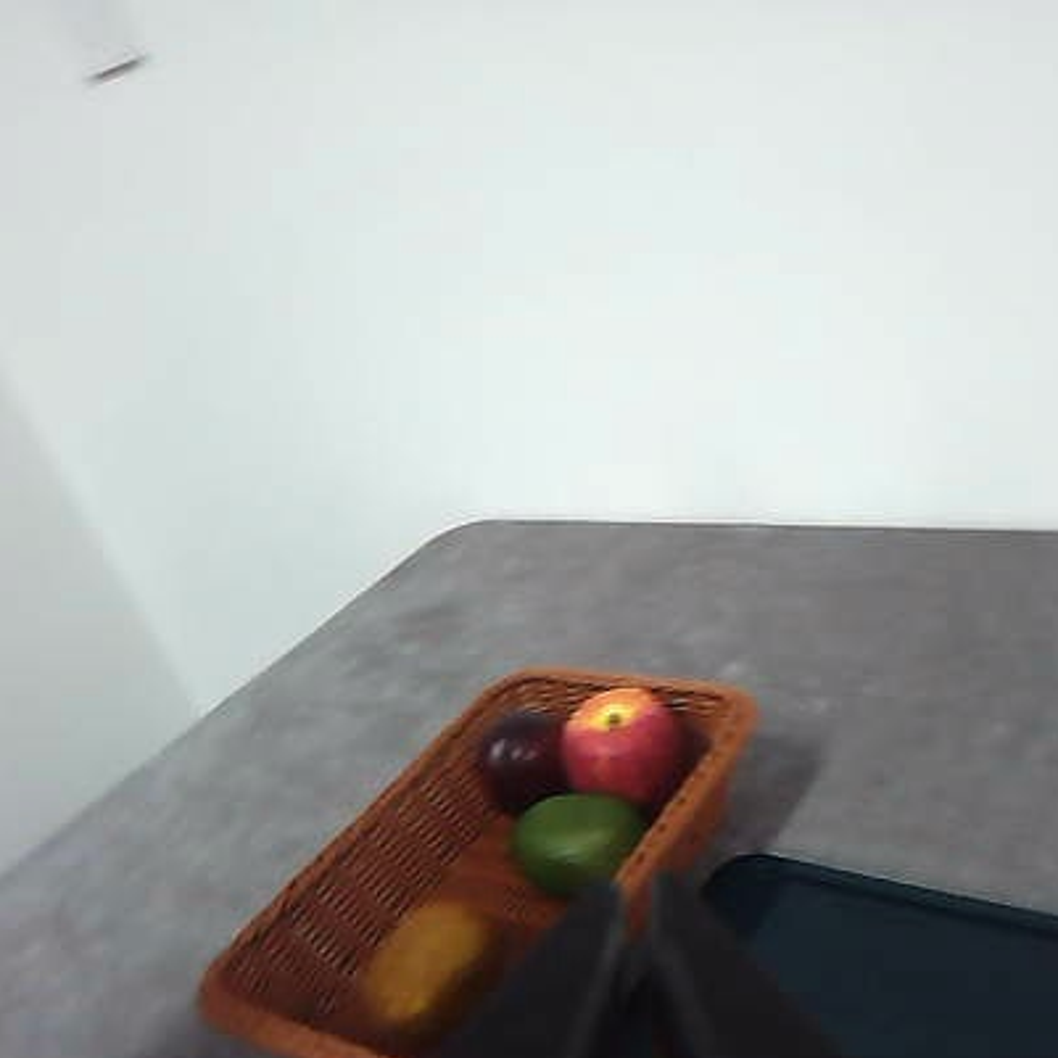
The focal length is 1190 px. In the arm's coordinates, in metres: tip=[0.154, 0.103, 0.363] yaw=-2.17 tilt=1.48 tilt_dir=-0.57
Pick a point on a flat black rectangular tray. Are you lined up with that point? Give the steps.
Flat black rectangular tray: at (1006, 1032)
Going straight down, the gripper lands: below the picture
Offset right in the picture: about 0.062 m
Offset up in the picture: about 0.278 m
Picture right, in the arm's axes = (cos(yaw), sin(yaw)) = (cos(-2.17), sin(-2.17)) = (-0.564, -0.826)
Picture up, in the arm's axes = (-sin(yaw), cos(yaw)) = (0.826, -0.564)
Move = offset right * picture right + offset up * picture up = 0.062 * (-0.564, -0.826) + 0.278 * (0.826, -0.564) = (0.195, -0.208) m
New position = tip + move = (0.154, 0.103) + (0.195, -0.208) = (0.349, -0.105) m
Length of the move = sqrt(0.195^2 + (-0.208)^2) = 0.285 m
Lined up (within 0.02 m)? 0.285 >= 0.02, so no
